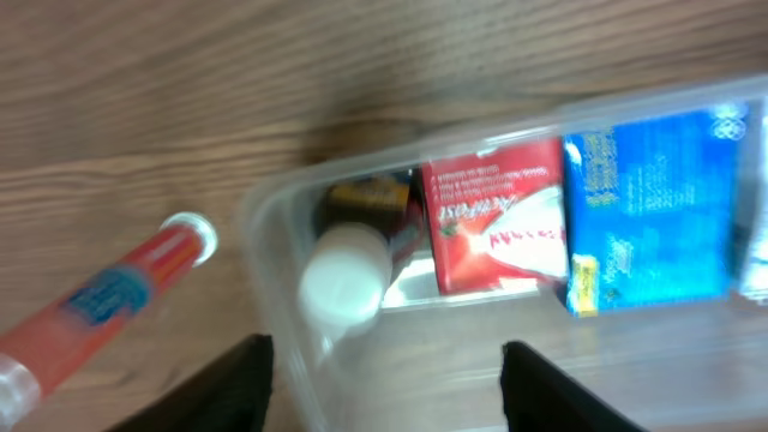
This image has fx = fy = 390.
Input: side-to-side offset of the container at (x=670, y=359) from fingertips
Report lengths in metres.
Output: 0.199 metres to the right, approximately.
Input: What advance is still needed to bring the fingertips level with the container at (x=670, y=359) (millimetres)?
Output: The container at (x=670, y=359) is 127 millimetres ahead.
